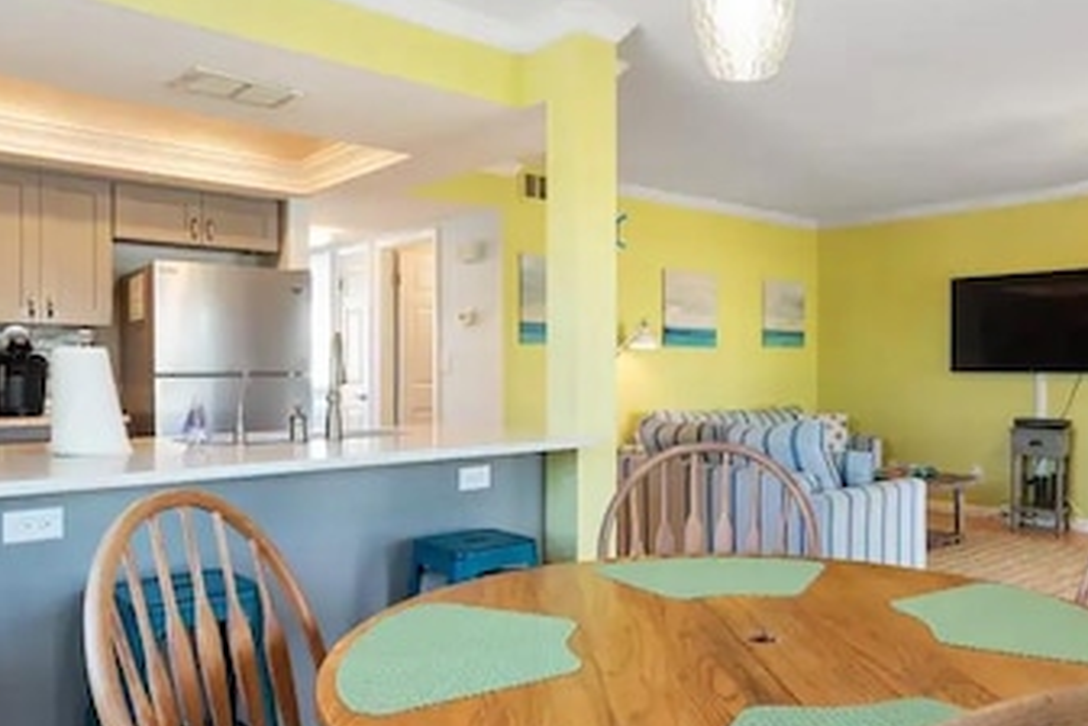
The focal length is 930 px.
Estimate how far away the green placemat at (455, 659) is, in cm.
124.4
